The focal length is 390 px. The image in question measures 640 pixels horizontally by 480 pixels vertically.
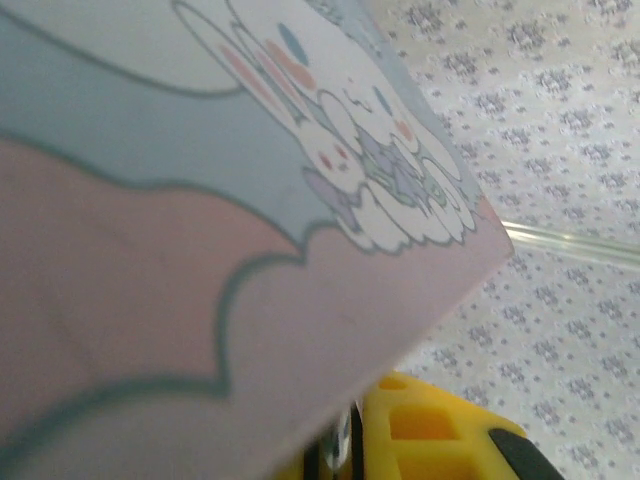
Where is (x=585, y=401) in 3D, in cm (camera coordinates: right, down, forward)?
(49.6, 30.6, 73.8)

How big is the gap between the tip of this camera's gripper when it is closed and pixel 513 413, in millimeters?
780

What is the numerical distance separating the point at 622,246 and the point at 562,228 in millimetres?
139

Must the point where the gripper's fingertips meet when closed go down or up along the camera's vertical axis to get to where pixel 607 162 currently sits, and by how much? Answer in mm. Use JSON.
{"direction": "up", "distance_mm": 167}

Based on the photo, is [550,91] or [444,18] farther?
[550,91]

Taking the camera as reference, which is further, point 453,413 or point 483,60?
point 483,60

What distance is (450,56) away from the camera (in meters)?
0.55

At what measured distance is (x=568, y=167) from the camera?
0.69m

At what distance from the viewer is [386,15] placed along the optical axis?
51.3cm

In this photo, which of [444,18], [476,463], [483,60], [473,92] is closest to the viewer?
[476,463]

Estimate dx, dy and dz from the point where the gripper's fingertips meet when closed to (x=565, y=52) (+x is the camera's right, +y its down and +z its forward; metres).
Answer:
(0.313, -0.281, 0.414)

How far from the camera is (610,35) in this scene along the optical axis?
47.8 cm

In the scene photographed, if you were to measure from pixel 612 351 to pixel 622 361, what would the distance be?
0.02 metres

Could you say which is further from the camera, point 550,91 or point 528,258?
point 528,258

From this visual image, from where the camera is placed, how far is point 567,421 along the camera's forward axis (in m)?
0.72

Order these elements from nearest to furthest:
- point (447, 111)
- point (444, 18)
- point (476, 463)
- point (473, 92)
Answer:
point (476, 463), point (444, 18), point (473, 92), point (447, 111)

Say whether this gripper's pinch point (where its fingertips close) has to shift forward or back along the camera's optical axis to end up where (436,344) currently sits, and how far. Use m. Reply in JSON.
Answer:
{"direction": "forward", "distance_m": 0.684}

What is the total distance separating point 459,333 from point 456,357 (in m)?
0.05

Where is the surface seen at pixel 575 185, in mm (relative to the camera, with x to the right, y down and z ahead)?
(466, -102, 722)

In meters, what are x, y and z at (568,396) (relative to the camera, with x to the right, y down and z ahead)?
(0.465, 0.298, 0.741)

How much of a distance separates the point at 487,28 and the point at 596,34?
0.424ft

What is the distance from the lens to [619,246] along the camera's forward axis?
845 millimetres

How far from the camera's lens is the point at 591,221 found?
2.625ft

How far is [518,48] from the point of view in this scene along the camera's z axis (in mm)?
516

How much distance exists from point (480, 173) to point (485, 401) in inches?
17.05

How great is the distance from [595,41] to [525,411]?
0.62 meters

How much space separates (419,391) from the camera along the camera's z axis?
0.07m
